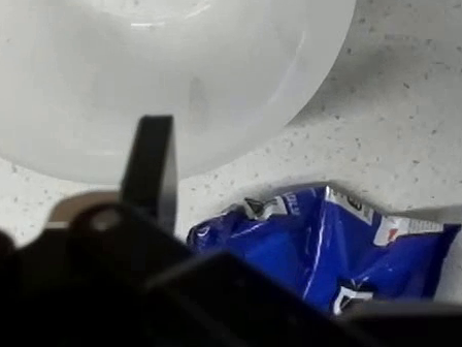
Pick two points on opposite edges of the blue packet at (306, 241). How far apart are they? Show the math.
Real size ≈ 12.1 cm
Opposite edges: (217, 214), (437, 282)
Apparent size = √((437 − 217)² + (282 − 214)²) = 230 px
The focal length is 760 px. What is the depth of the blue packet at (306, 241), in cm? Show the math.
Distance from the camera = focal length × real size / apparent size = 760 × 12.1 / 230 = 40.0 cm
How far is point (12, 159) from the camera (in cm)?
33.0
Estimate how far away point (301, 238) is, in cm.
38.8
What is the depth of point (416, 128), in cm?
39.9
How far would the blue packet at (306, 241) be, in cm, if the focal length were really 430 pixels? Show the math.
Distance from the camera = focal length × real size / apparent size = 430 × 12.1 / 230 = 22.6 cm
